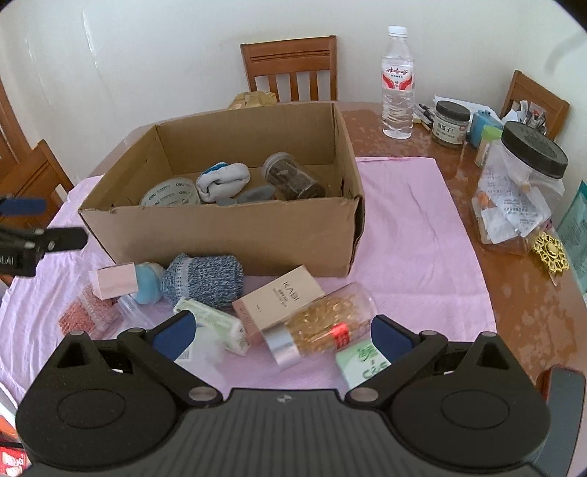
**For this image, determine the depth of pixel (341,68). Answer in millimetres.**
955 millimetres.

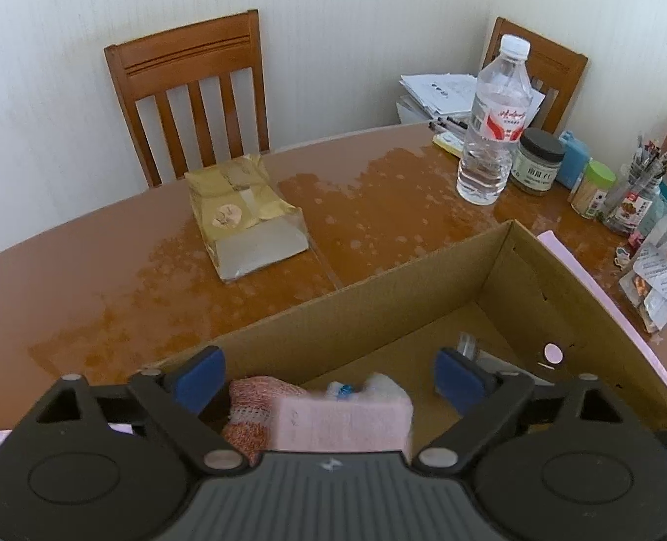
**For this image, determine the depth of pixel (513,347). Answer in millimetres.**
312 millimetres.

